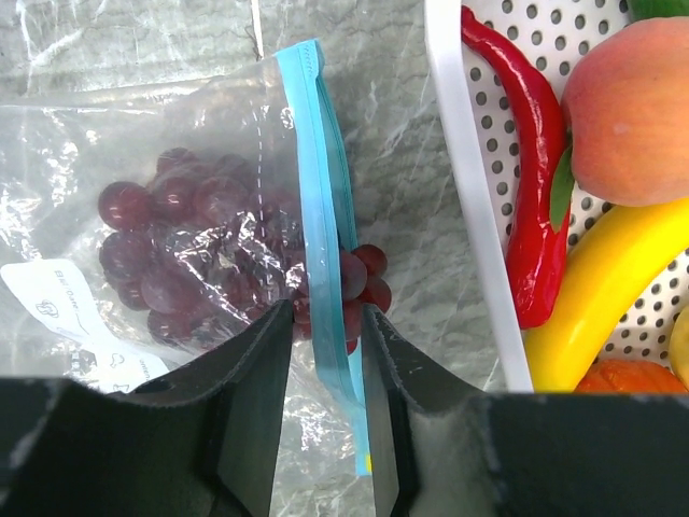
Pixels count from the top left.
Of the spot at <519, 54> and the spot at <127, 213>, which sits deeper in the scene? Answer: the spot at <519, 54>
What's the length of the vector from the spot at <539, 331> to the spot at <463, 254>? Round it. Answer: 6 centimetres
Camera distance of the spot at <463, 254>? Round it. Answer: 24 centimetres
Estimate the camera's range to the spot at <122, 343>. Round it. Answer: 19 centimetres
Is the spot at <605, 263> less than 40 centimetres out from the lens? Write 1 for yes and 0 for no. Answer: 1
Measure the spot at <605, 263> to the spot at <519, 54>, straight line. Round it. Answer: 11 centimetres
